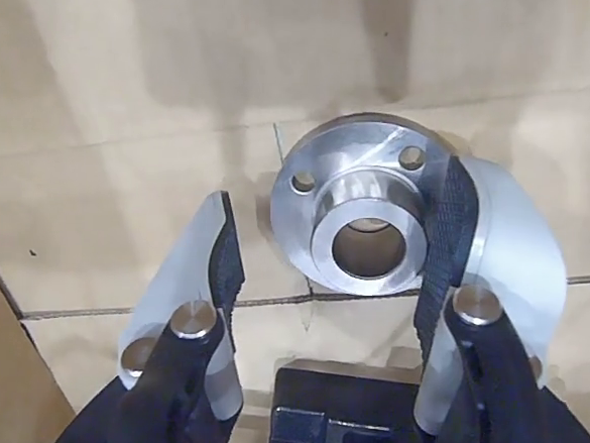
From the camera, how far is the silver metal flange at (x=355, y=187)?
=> I'd estimate 12.0 centimeters.
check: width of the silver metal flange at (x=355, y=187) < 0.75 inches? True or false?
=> false
